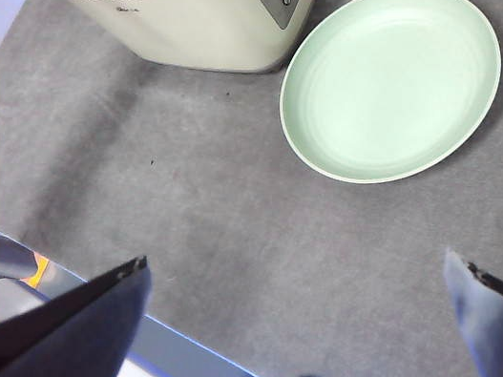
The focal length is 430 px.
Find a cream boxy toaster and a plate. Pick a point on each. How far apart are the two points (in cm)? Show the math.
Cream boxy toaster: pixel (209, 13), depth: about 38.1 cm
Plate: pixel (391, 83), depth: about 38.6 cm
Offset across the image: about 17.3 cm
Depth offset = 38.6 - 38.1 = 0.5 cm
Distance = sqrt(offset across the image^2 + depth offset^2) = sqrt(17.3^2 + 0.5^2) = 17.3 cm
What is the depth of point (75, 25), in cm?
67.8
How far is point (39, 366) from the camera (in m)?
0.081
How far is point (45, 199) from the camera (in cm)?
56.5
